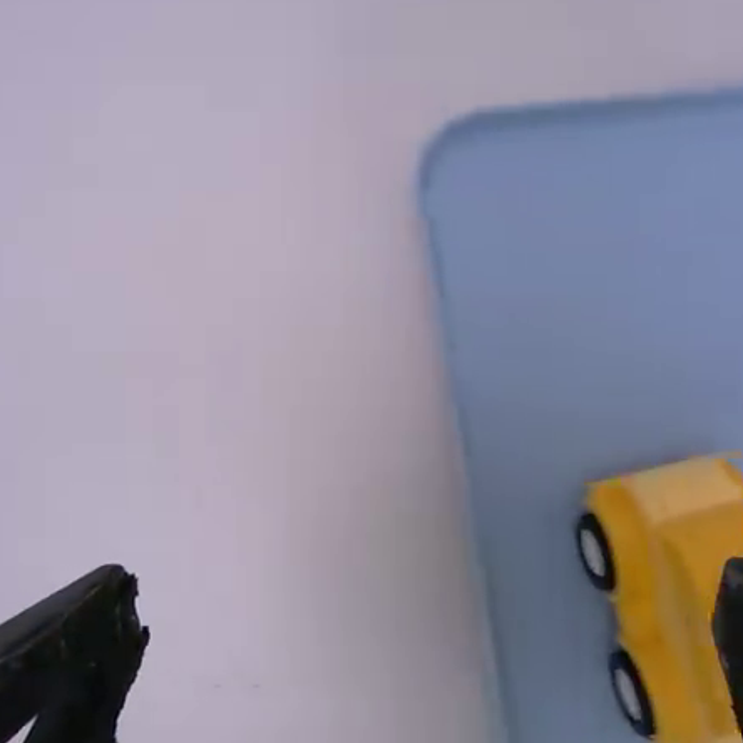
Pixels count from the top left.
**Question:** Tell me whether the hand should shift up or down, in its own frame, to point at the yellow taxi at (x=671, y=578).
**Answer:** down

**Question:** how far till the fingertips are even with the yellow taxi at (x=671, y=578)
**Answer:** 8.6cm

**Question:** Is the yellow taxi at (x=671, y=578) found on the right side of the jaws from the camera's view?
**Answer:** yep

